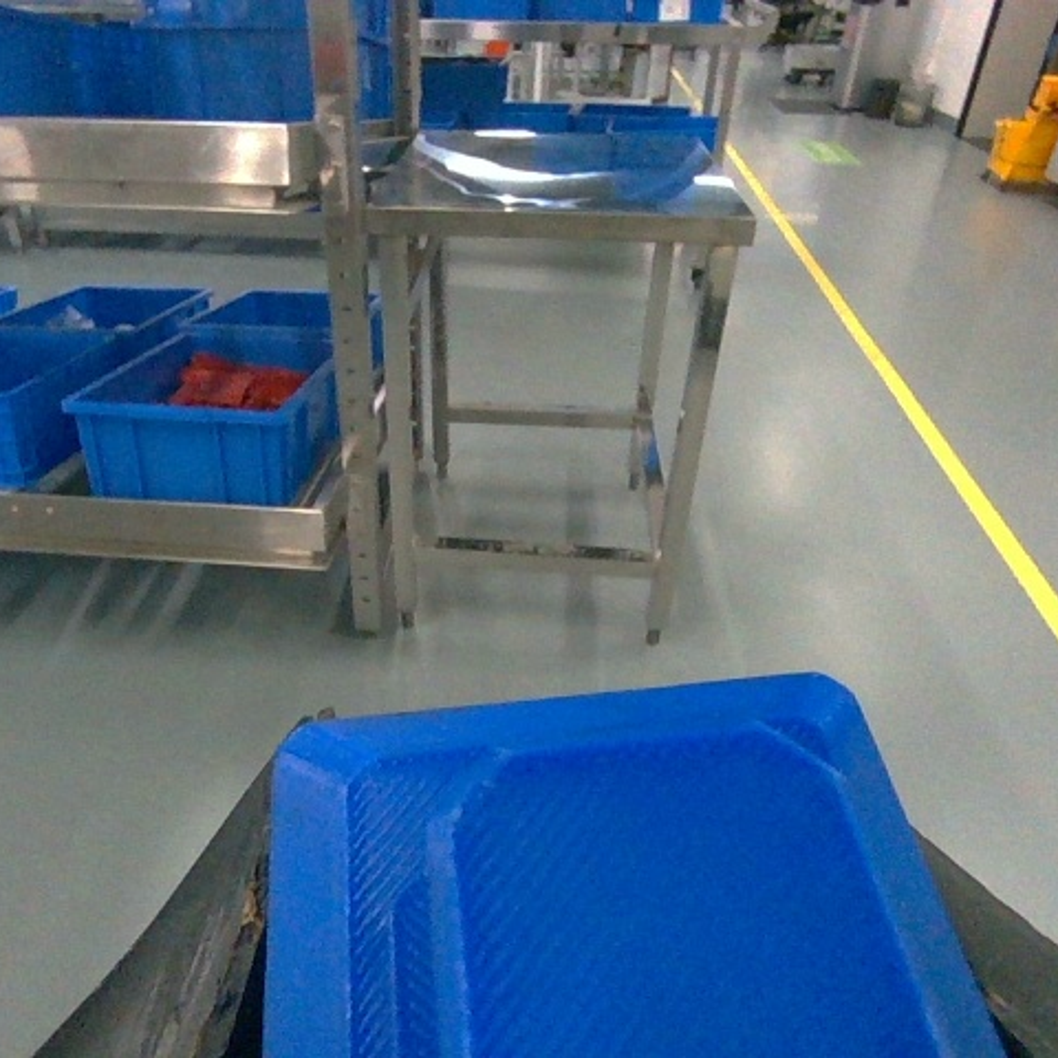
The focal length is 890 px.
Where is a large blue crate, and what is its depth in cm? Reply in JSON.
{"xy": [682, 869], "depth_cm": 6.4}
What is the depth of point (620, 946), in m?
0.06
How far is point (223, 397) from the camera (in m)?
1.61
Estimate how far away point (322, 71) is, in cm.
111.6
